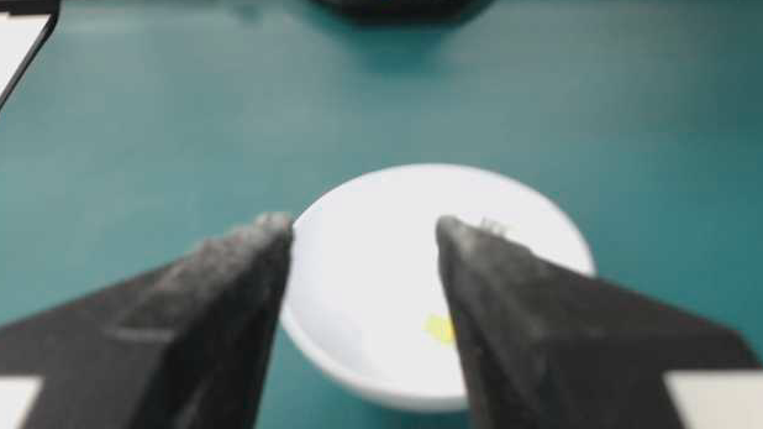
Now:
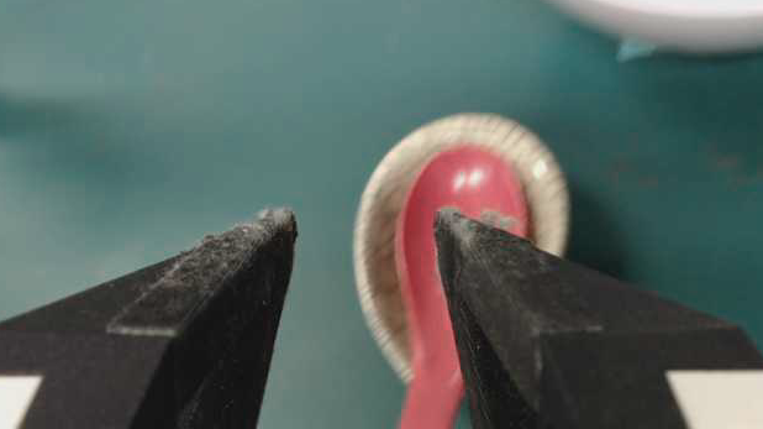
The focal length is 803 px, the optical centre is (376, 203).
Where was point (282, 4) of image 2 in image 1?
hidden
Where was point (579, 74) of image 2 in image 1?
[336, 414]
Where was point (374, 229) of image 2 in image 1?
out of view
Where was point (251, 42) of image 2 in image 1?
hidden
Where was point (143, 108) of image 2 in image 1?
hidden
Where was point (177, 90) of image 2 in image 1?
hidden
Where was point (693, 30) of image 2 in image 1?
[393, 405]
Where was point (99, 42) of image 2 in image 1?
out of view
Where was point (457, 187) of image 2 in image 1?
out of view
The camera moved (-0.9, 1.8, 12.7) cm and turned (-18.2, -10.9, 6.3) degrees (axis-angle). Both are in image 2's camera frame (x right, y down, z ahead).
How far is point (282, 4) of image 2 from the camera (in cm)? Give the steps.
Match in image 1: hidden, so can't triangulate
Estimated depth ≈ 33.7 cm
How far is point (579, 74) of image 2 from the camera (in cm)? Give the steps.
Match in image 1: (336, 414)
Lens distortion: small
Without the rotation = (336, 414) rotated by (18.2, 10.9, -6.3) degrees = (498, 149)
Parallax in x = 498 - 579 = -81 px
Pixels from centre = 498 - 376 = 122 px
Depth = (focal length * move right - pixels from centre * move ahead) / parallax = (803 * (-0.9) - 122 * 12.7) / (-81) = (-722.7 - 1549.4) / (-81) = -2272.1 / (-81) = 28.1 cm
